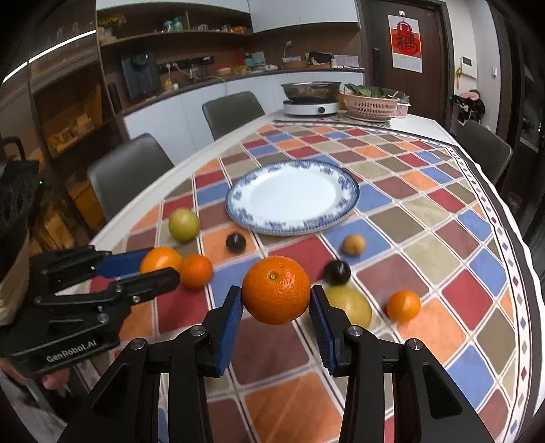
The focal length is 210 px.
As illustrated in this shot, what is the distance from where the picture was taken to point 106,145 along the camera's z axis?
878 millimetres

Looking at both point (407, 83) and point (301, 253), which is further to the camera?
point (407, 83)

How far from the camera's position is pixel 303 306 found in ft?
0.350

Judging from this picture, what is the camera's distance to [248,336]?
7.23 inches

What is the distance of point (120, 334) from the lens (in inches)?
7.36

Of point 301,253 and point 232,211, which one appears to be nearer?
point 301,253

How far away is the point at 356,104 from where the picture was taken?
62.1 cm

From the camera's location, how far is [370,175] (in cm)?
36.5

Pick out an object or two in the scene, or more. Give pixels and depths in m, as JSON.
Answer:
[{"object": "tangerine", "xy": [197, 271], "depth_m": 0.216}, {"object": "yellow fruit", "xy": [354, 303], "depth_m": 0.149}, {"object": "small orange", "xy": [404, 306], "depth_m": 0.156}]

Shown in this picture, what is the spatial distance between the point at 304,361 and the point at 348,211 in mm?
194

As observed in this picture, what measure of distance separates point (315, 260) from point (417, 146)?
0.519m

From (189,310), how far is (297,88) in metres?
0.852

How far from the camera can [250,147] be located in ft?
1.816

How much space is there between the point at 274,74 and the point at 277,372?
2226mm

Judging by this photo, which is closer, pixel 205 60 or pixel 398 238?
pixel 398 238

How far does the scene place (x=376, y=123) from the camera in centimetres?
65.1

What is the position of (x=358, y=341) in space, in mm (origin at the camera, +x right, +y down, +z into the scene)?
(31, 40, 67)

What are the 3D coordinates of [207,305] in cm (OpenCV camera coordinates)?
(-7.5, 7.7, 21.4)
